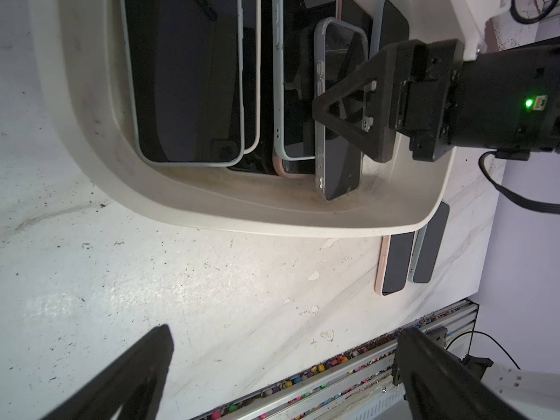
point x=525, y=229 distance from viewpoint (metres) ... 0.582
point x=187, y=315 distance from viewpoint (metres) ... 0.224
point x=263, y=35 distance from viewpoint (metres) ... 0.196
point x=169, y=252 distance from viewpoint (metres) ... 0.207
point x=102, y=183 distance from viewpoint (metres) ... 0.112
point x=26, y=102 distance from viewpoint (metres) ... 0.149
